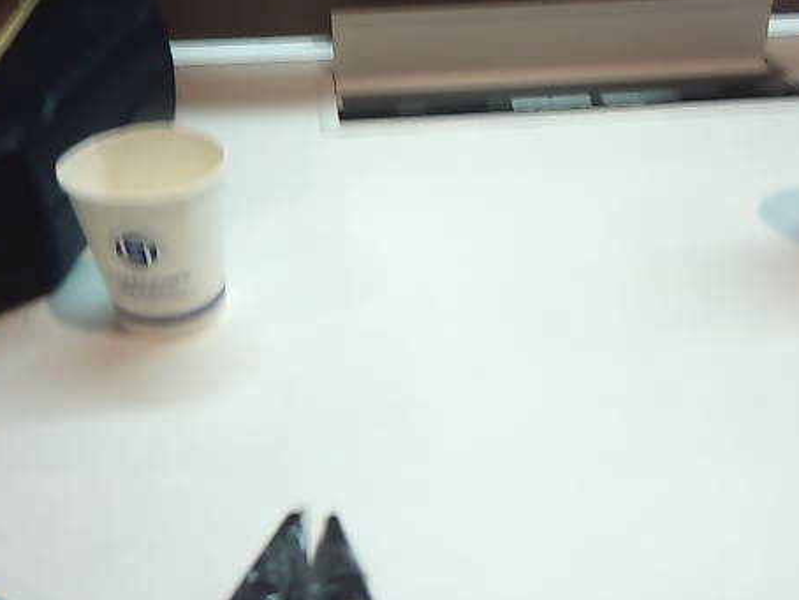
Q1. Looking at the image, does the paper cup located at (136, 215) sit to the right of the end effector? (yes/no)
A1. no

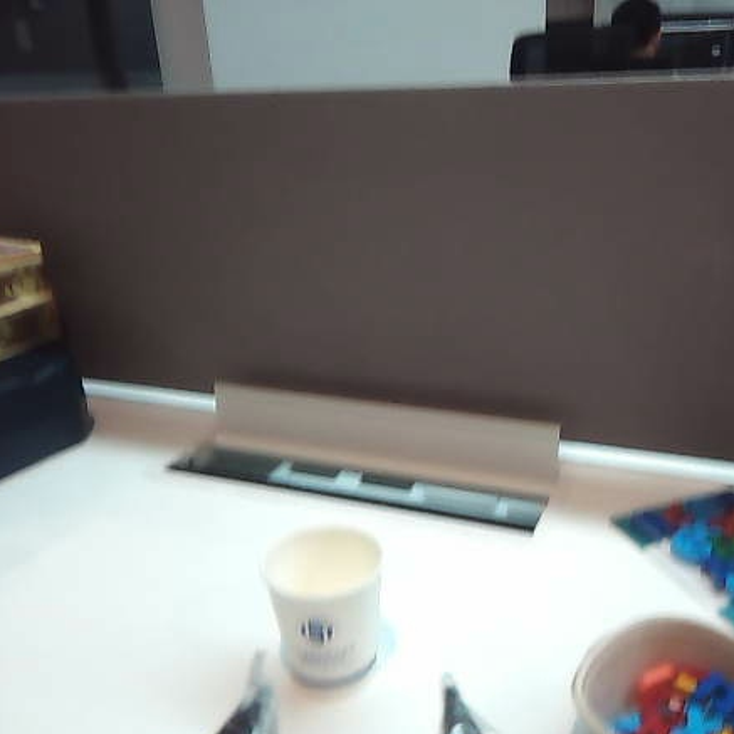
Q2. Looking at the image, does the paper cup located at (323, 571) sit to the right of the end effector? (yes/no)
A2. no

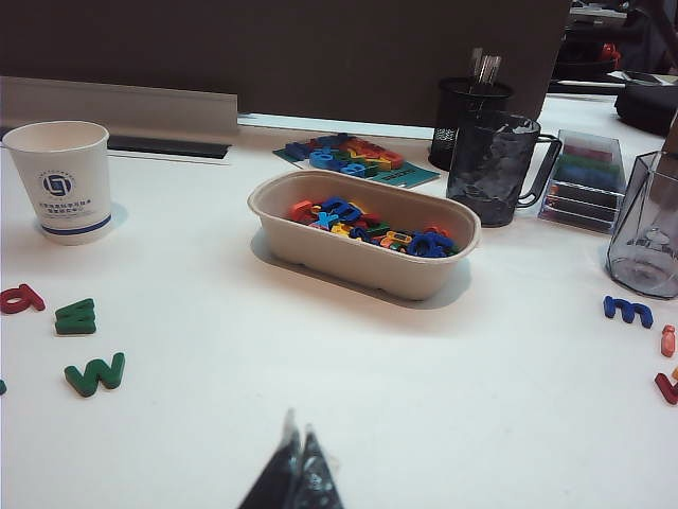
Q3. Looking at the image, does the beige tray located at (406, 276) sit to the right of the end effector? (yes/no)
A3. yes

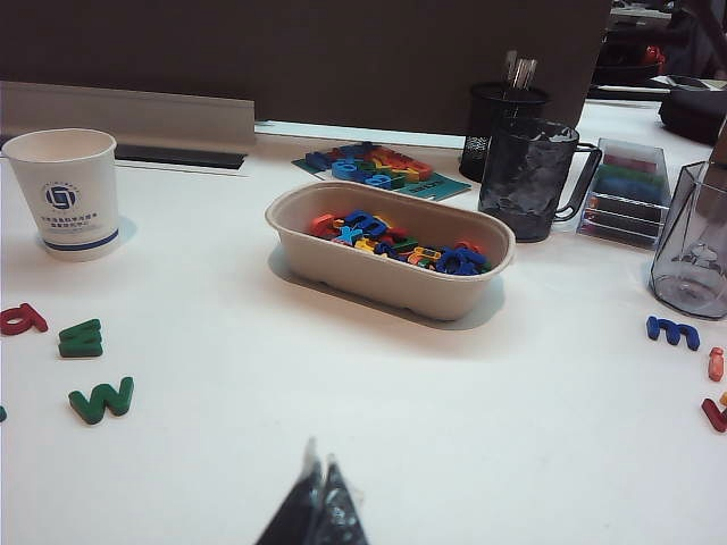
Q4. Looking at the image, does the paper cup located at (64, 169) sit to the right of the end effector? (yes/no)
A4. no

